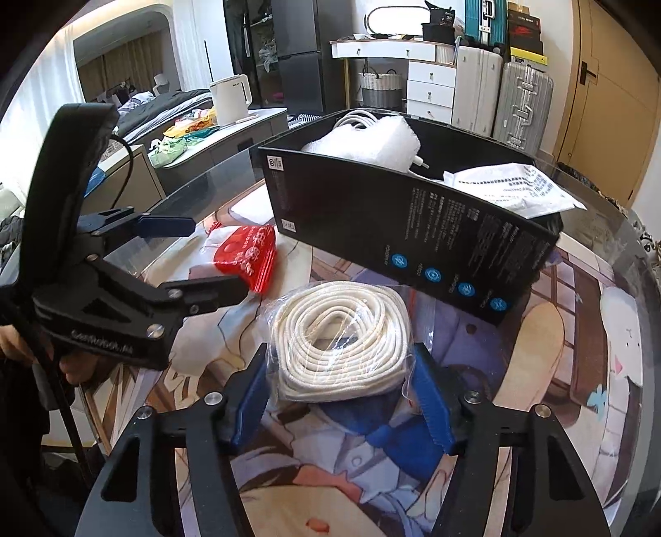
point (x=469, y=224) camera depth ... 10.1cm
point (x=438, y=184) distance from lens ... 9.8cm
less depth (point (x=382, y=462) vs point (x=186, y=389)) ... point (x=382, y=462)
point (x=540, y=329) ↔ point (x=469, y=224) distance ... 10.0cm
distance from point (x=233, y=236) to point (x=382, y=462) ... 16.6cm
